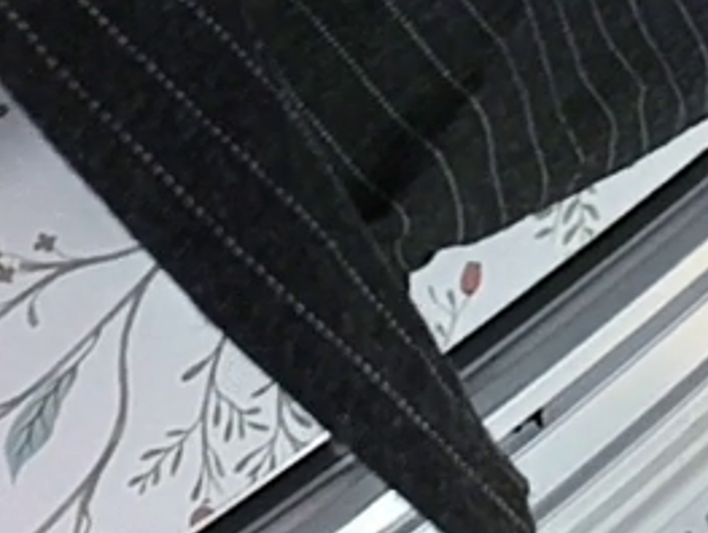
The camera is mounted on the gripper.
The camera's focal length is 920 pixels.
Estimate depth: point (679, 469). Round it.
roughly 27 centimeters
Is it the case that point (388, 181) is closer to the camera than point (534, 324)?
yes
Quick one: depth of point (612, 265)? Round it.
roughly 24 centimeters
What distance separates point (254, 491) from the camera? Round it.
roughly 23 centimeters
